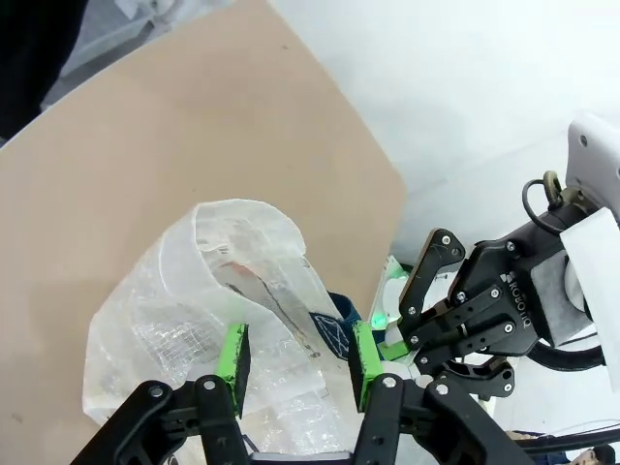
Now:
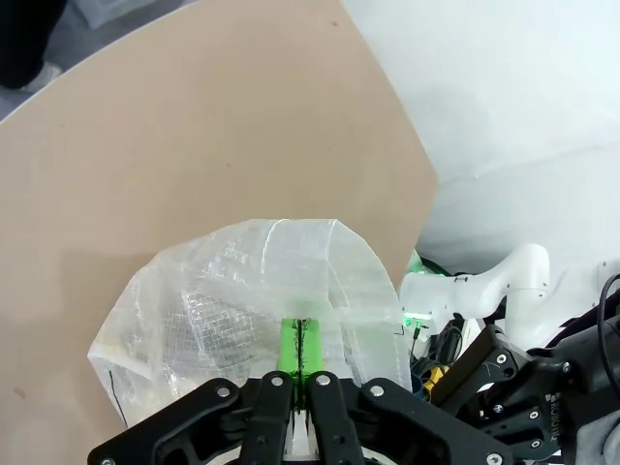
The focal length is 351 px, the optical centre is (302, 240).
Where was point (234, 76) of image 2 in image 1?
[191, 108]
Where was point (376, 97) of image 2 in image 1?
[333, 113]
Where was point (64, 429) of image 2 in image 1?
[61, 451]
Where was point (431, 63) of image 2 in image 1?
[389, 74]
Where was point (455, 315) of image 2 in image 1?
hidden
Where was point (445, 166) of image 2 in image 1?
[416, 172]
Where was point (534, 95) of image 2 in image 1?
[493, 90]
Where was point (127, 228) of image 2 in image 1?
[102, 257]
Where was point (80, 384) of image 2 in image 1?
[72, 406]
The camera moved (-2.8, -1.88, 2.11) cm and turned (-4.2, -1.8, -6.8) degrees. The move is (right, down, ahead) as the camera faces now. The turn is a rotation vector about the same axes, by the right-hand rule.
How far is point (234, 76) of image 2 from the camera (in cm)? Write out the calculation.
In image 1: (191, 108)
Lens distortion: too large to triangulate
Estimated depth ≈ 42.2 cm
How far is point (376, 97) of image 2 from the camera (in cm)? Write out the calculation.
In image 1: (333, 113)
Lens distortion: too large to triangulate
Estimated depth ≈ 66.5 cm
